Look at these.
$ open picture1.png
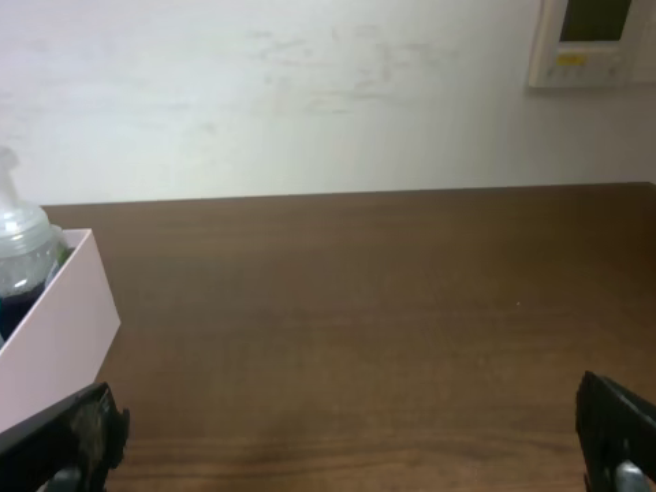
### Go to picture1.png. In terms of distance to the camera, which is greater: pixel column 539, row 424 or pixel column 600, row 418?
Pixel column 539, row 424.

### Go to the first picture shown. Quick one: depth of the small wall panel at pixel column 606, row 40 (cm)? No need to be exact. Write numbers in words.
Fifty-six centimetres.

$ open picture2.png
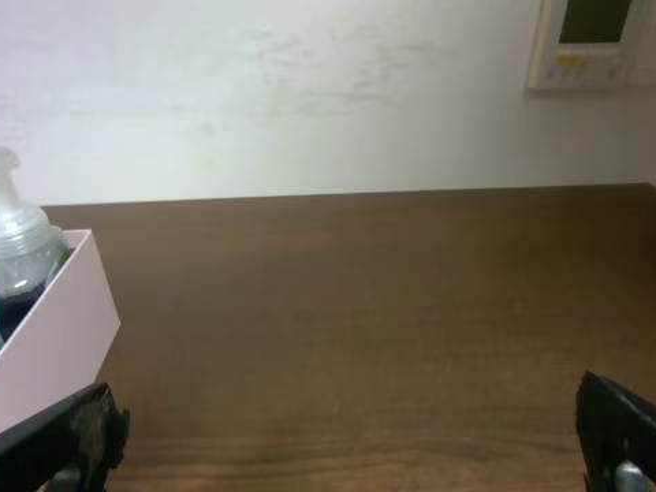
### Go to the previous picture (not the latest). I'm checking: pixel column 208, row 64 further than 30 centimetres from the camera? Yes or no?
Yes.

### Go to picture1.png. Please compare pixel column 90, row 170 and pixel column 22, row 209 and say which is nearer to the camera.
Pixel column 22, row 209.

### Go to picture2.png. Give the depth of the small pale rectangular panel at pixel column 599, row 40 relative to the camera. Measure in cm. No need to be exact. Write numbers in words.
Fifty-six centimetres.

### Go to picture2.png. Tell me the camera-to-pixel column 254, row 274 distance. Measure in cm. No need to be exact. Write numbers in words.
Forty-five centimetres.

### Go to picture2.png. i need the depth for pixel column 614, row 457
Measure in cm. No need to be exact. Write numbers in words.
Eight centimetres.

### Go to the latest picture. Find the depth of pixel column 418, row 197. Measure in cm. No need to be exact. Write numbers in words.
Sixty-two centimetres.

